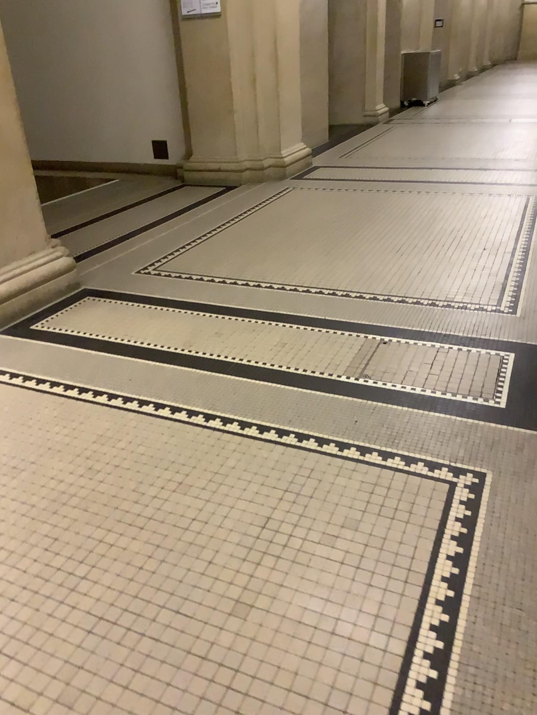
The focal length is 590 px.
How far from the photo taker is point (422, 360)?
2645 mm

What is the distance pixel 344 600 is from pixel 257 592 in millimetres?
229

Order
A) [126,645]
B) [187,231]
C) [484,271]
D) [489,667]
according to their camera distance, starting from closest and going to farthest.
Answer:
[489,667] < [126,645] < [484,271] < [187,231]

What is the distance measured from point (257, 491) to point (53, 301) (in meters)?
2.12

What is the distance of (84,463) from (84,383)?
0.61 meters

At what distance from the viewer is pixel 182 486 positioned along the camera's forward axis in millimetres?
1989

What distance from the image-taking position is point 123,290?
3650 millimetres

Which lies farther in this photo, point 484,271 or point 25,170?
point 484,271

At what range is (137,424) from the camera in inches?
91.4

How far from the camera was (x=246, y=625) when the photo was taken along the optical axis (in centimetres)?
149

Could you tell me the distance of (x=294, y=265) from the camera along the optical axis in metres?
3.96

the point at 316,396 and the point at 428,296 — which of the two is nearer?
the point at 316,396

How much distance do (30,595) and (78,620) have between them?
180 mm

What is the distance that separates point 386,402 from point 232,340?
905mm

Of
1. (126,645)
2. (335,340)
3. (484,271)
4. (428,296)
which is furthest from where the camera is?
(484,271)

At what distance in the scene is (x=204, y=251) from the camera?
14.1 feet

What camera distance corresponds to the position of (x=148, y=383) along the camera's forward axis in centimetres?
262

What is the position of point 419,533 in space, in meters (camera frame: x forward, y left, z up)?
(1.73, -0.44, -0.54)

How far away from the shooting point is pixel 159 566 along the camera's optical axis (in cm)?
168

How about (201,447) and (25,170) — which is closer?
(201,447)

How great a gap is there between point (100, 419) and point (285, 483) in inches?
33.5

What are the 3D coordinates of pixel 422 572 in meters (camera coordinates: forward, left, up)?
(1.61, -0.42, -0.60)

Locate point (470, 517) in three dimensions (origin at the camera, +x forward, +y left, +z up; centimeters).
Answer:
(177, -60, -50)
